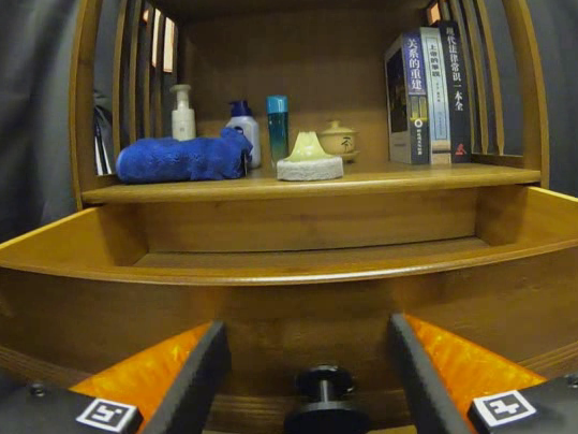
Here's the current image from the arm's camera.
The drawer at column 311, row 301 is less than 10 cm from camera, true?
no
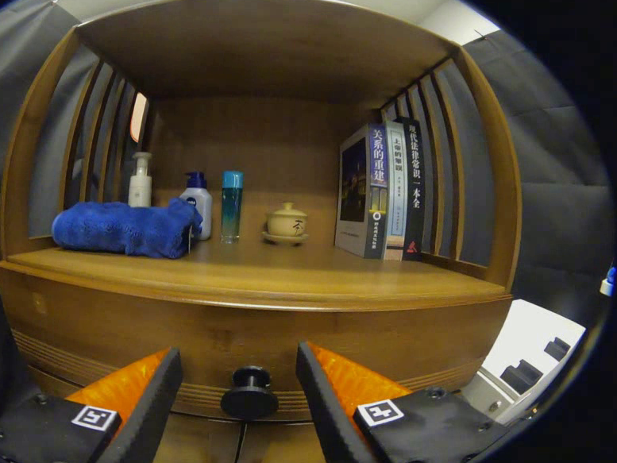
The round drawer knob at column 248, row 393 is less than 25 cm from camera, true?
yes
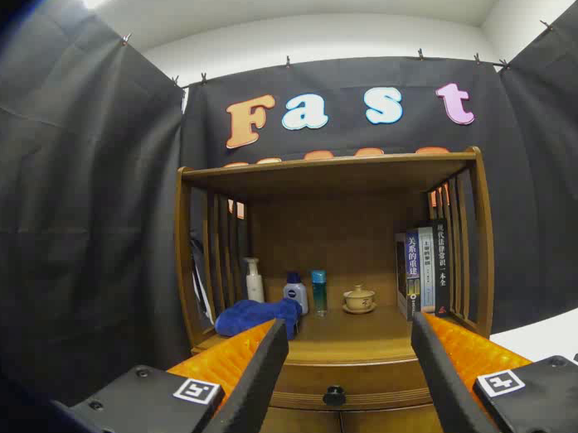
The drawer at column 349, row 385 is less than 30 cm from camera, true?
no
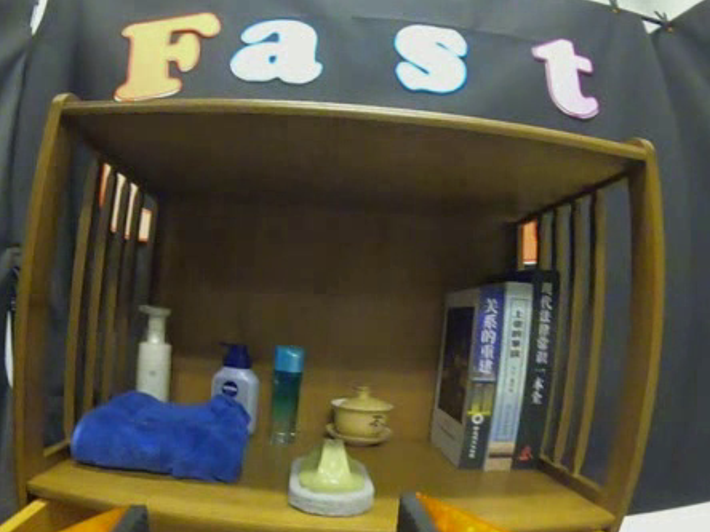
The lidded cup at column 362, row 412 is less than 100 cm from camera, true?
yes
